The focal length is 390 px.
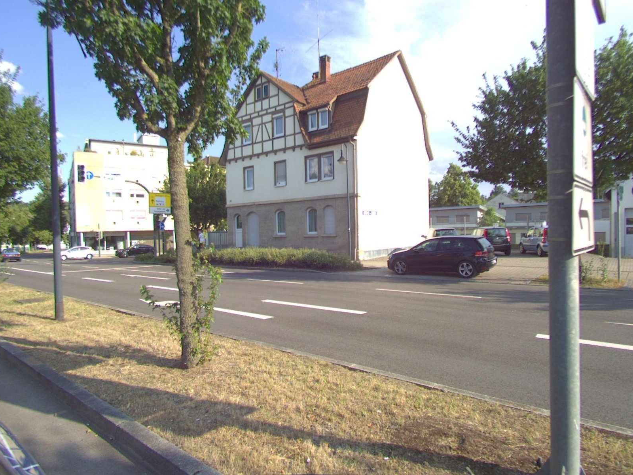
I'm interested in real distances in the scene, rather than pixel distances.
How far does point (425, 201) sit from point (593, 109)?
2648cm

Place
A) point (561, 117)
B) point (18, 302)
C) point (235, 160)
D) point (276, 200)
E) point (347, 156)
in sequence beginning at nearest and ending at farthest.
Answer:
point (561, 117) < point (18, 302) < point (347, 156) < point (276, 200) < point (235, 160)

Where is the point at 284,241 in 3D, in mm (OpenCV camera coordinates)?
(-2016, 261, 24479)

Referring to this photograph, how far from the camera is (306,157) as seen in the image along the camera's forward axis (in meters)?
23.2

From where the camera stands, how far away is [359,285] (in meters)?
13.1

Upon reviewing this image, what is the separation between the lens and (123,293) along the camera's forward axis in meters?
12.1

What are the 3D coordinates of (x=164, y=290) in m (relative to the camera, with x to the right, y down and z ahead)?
(-5.08, 1.72, 13.16)

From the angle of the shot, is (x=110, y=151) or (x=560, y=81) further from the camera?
(x=110, y=151)

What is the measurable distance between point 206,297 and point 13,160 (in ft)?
21.1

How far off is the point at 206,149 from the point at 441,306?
626 centimetres

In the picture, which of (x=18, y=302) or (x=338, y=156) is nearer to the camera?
(x=18, y=302)

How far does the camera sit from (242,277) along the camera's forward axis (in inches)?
696

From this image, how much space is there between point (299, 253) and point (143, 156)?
39.8 meters

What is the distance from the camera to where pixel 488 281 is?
13511 millimetres

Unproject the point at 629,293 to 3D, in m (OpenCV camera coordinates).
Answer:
(8.11, 1.42, 10.34)

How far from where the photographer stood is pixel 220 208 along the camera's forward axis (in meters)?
34.6

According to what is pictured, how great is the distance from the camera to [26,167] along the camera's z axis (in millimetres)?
10545

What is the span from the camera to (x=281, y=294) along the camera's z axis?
37.5ft

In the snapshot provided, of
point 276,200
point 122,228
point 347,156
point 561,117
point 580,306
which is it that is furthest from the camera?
point 122,228

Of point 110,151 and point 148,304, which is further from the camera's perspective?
point 110,151

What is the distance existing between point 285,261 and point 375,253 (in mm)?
5481

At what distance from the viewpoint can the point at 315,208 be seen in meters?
22.8

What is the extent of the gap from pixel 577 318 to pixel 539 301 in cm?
232
